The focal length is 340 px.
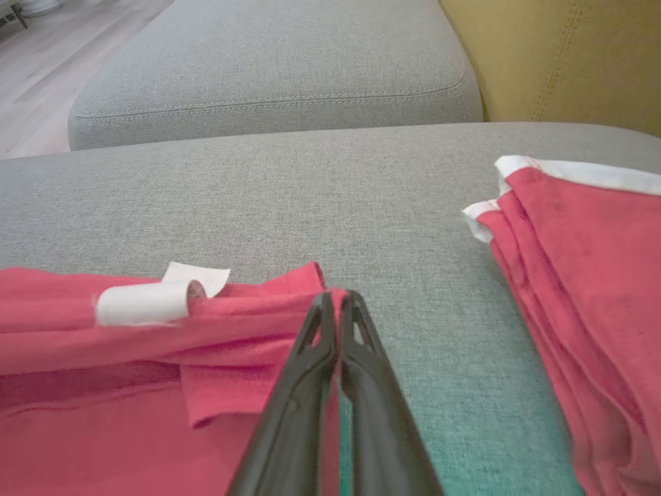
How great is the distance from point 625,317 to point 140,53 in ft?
1.96

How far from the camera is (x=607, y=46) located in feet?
1.02

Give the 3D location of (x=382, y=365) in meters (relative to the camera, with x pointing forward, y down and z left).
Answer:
(0.073, 0.026, -0.011)

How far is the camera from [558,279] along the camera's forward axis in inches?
4.52

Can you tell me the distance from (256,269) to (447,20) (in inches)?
21.26

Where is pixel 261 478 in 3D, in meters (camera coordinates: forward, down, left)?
(0.051, 0.037, 0.011)

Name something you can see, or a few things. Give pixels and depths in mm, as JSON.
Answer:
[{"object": "curled white label", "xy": [144, 304], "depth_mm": 104}, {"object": "red cloth", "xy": [650, 310], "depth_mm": 100}]

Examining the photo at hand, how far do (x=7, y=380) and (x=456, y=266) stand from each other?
202 millimetres

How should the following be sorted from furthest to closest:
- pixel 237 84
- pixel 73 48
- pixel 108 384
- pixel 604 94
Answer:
pixel 73 48 → pixel 237 84 → pixel 604 94 → pixel 108 384

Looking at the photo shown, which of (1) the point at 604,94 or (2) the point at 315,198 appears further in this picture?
(1) the point at 604,94

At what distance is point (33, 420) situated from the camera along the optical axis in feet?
0.40

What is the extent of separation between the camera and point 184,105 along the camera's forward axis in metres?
0.42

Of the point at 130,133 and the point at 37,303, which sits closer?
the point at 37,303

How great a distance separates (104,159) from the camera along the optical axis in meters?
0.27

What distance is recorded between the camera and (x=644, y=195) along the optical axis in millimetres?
143

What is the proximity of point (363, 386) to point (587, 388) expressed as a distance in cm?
7.9

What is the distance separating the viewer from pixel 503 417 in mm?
117

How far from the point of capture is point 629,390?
88mm
